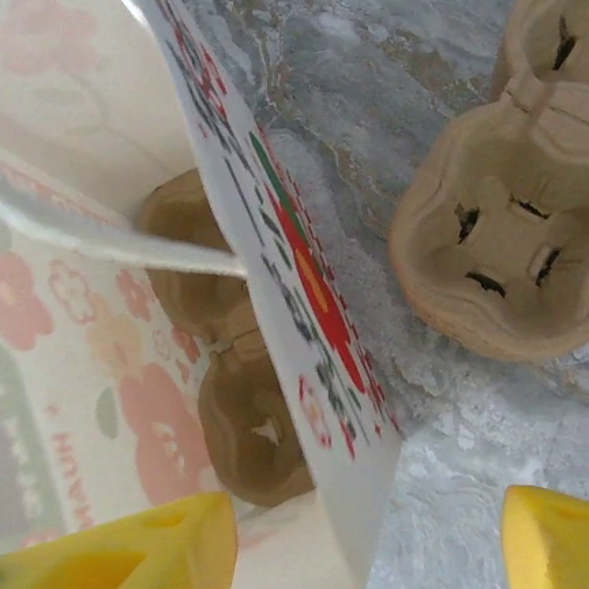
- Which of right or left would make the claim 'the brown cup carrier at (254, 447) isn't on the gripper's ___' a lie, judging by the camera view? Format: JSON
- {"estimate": "left"}
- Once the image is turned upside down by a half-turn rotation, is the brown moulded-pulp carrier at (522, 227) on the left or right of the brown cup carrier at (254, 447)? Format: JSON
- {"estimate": "left"}
